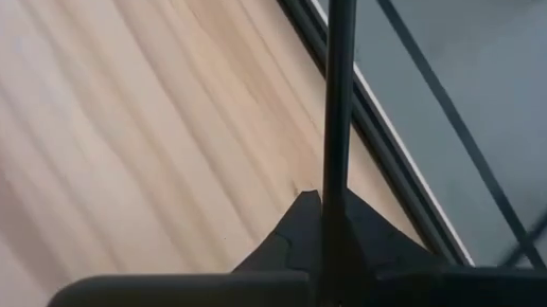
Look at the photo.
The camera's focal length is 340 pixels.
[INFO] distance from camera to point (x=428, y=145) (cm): 148.7
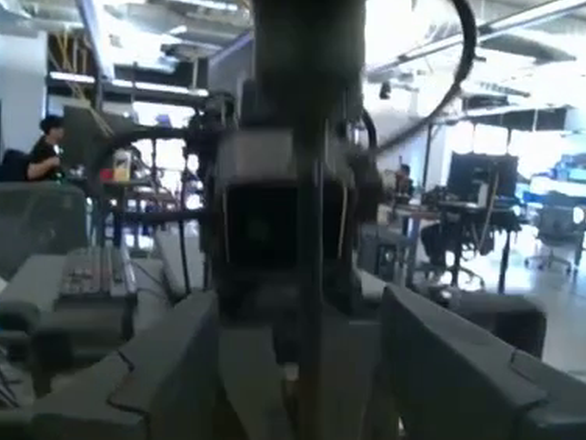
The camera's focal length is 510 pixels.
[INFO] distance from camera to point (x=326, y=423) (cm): 13.9
